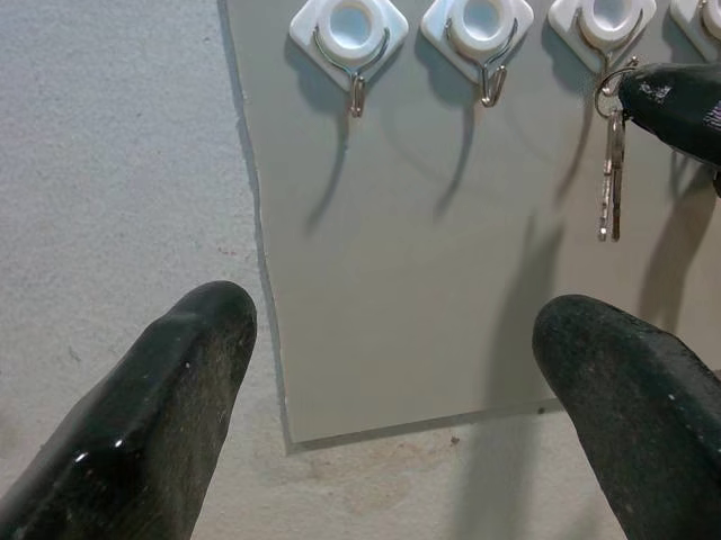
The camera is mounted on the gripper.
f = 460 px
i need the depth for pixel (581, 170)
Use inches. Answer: 9.2 in
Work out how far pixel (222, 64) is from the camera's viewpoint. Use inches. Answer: 8.0 in
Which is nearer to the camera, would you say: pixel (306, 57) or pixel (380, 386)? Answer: pixel (306, 57)
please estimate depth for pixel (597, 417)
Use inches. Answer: 3.1 in
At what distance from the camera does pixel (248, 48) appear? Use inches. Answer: 8.0 in
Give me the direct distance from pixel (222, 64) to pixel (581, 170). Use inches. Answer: 7.1 in
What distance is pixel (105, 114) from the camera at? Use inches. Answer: 8.0 in
